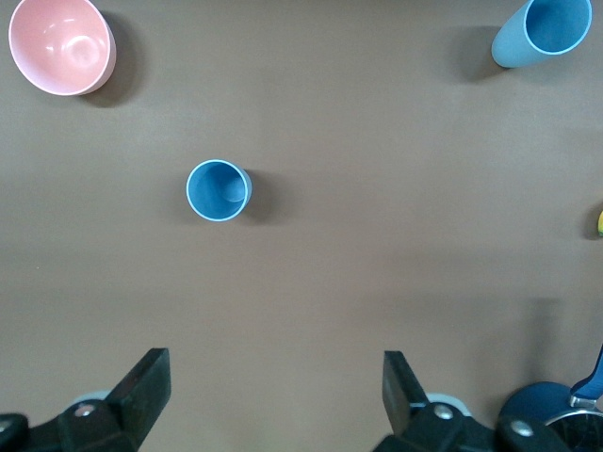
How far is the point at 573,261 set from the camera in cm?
57.7

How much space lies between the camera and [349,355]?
0.61 metres

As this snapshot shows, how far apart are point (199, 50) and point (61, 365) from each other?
57.1 centimetres

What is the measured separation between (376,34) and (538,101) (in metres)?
0.26

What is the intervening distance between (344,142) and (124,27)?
362mm

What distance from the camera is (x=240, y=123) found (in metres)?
0.55

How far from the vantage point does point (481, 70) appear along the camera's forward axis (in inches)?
20.83

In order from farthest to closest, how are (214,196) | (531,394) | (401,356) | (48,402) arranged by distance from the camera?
(48,402) → (531,394) → (214,196) → (401,356)

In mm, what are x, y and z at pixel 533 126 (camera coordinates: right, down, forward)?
(345, -151, 542)

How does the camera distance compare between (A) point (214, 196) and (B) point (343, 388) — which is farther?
(B) point (343, 388)

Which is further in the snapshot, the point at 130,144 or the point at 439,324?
the point at 439,324

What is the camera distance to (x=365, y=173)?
0.56 metres

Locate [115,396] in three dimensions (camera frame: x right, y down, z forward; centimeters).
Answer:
(-5.9, 5.3, 11.4)

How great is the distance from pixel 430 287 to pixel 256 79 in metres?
0.42

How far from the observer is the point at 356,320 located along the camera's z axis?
1.966 feet

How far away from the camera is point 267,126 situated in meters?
0.55

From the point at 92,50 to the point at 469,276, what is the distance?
66.3 centimetres

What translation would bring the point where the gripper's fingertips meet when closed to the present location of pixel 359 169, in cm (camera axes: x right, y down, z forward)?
(9.5, -14.9, 39.3)

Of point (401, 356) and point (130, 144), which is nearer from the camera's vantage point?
point (401, 356)

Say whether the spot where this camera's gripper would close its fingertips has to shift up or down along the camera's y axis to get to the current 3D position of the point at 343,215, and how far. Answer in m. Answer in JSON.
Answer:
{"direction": "up", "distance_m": 0.079}

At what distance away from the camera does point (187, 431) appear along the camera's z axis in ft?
2.10

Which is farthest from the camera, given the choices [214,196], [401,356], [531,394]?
[531,394]

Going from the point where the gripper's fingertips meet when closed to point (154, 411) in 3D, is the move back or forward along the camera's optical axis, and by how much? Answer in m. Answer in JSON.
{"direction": "back", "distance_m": 0.030}

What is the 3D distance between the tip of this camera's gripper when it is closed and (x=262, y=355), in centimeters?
47.9

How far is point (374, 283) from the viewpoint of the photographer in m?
0.59

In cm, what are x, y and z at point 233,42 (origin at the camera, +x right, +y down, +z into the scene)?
(-10.3, -26.9, 52.8)

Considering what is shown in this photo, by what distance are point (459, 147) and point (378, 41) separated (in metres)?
0.20
